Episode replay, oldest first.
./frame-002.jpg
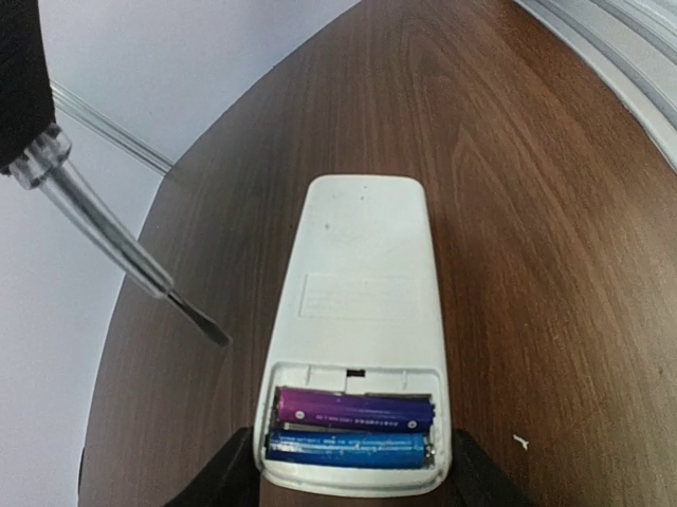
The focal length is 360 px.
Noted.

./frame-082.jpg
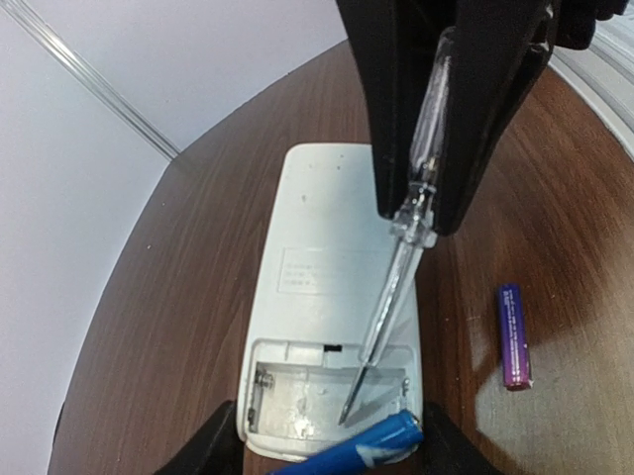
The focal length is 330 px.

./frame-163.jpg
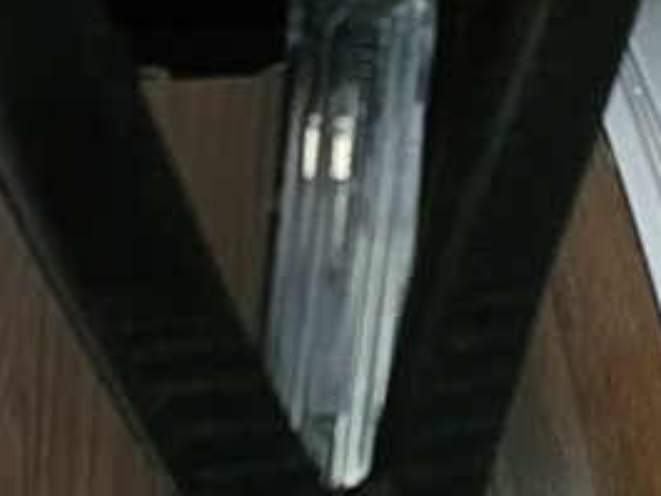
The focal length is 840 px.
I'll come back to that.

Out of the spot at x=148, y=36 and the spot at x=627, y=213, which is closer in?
The spot at x=148, y=36.
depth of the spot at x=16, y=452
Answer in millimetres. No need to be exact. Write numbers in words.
Three hundred forty-five millimetres.
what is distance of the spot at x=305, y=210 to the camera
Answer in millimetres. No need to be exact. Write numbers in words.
Seventy millimetres.
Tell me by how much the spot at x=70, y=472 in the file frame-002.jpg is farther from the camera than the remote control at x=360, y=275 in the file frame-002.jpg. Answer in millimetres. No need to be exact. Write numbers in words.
Two hundred sixty-seven millimetres.
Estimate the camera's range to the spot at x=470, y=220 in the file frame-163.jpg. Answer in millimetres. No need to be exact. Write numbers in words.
Sixty-six millimetres.
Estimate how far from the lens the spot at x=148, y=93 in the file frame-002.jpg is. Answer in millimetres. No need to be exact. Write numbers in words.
Six hundred two millimetres.
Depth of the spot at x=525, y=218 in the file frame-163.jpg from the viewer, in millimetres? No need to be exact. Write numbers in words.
Sixty-seven millimetres.
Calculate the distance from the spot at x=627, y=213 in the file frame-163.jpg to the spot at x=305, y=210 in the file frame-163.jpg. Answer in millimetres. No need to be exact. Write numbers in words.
Two hundred four millimetres.
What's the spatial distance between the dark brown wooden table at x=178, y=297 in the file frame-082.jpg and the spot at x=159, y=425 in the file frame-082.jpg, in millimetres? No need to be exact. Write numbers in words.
One hundred thirty-one millimetres.
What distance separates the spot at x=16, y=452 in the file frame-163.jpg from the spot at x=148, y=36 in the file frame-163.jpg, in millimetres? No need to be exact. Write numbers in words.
Three hundred eight millimetres.
